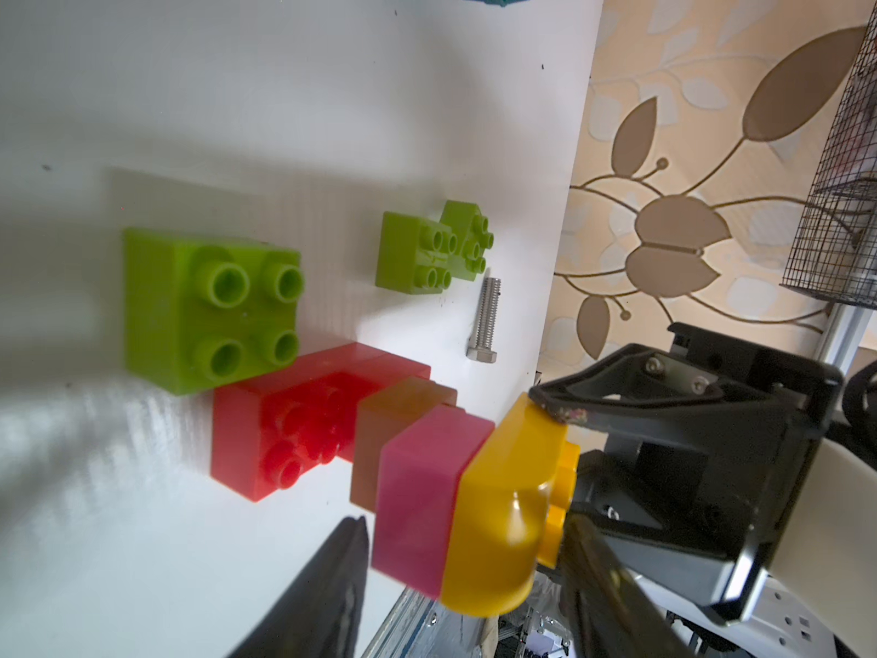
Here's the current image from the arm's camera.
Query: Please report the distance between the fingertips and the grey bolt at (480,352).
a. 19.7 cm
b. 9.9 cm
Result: a
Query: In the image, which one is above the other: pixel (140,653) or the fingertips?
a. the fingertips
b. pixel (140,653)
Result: a
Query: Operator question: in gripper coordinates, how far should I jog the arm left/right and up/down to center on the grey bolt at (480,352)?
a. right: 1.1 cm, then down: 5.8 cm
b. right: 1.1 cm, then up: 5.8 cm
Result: a
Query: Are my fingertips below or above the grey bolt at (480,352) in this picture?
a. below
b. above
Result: a
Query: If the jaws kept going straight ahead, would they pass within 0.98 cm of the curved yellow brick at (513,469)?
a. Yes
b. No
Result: b
